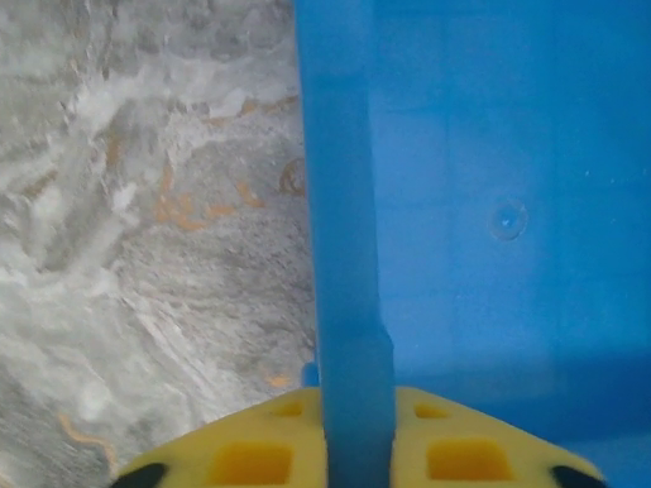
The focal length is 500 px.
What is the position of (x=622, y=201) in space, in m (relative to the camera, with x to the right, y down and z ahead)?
(0.111, -0.016, 0.179)

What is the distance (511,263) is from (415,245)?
3.7cm

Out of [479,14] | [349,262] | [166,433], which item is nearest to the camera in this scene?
[349,262]

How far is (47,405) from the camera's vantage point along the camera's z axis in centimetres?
18.5

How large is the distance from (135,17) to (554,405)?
0.21 metres

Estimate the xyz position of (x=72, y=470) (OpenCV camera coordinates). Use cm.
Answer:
(-9.3, 8.4, 18.9)

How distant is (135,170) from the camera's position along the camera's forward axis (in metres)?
0.17

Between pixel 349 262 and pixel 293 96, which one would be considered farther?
pixel 293 96

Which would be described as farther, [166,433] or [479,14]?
[166,433]

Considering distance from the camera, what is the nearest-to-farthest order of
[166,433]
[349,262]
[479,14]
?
1. [349,262]
2. [479,14]
3. [166,433]

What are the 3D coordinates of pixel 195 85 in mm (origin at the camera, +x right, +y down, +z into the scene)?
(-45, -55, 172)

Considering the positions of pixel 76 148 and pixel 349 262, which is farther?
pixel 76 148

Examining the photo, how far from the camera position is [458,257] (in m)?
0.18

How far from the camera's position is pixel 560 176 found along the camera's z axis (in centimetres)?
17.6

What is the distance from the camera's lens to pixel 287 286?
0.18 m

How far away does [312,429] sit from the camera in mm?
73

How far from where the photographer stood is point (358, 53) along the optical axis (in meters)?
0.07

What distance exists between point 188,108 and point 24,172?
2.36 inches

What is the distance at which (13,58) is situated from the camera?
0.17 meters

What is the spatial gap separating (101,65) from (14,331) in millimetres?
98

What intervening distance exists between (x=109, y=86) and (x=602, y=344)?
0.20m

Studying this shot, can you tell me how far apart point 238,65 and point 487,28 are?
0.09 metres

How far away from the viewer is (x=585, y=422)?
18.8 cm
